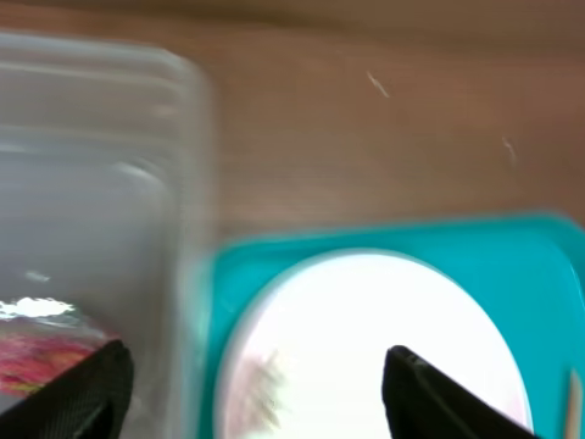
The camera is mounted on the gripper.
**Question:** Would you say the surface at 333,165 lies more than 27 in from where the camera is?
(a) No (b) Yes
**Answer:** a

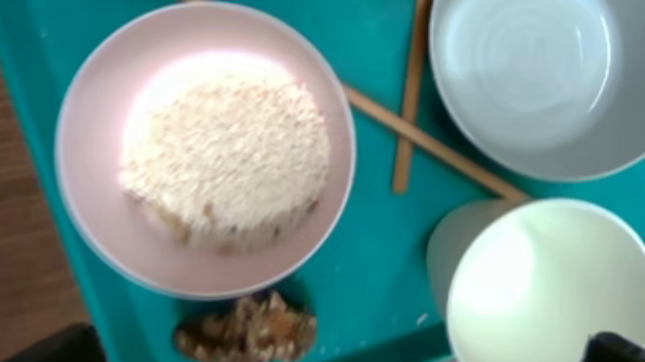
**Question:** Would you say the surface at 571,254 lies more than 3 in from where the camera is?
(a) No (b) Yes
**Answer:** b

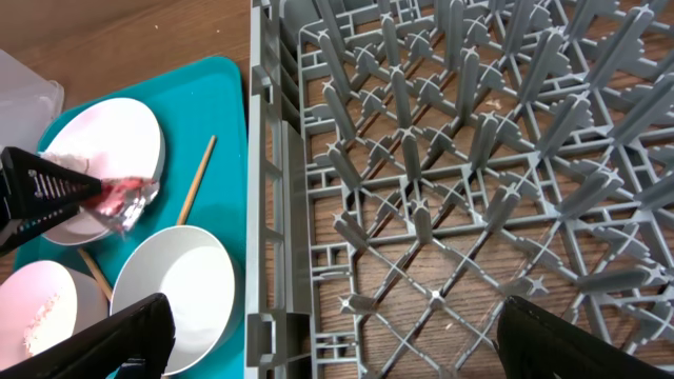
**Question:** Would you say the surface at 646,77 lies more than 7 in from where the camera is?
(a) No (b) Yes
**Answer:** b

